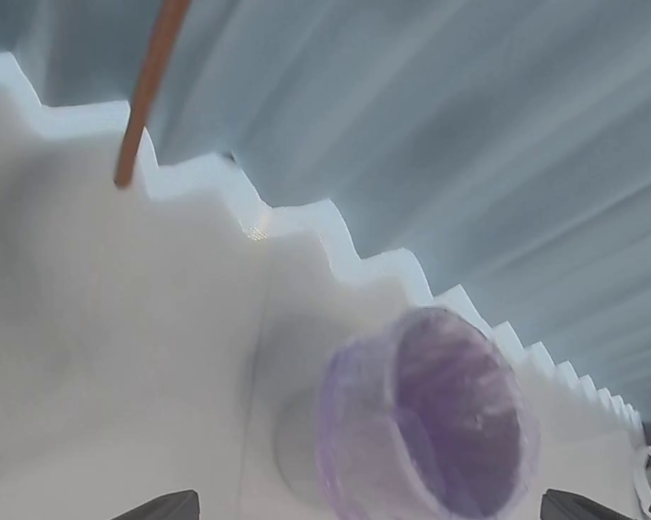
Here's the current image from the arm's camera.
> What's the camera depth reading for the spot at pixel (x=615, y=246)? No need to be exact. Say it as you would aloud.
Sixty-two centimetres
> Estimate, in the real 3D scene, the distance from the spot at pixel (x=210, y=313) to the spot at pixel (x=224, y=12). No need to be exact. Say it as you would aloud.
Thirty-seven centimetres
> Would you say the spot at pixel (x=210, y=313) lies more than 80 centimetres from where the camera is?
Nope
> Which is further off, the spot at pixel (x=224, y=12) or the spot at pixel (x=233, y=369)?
The spot at pixel (x=233, y=369)
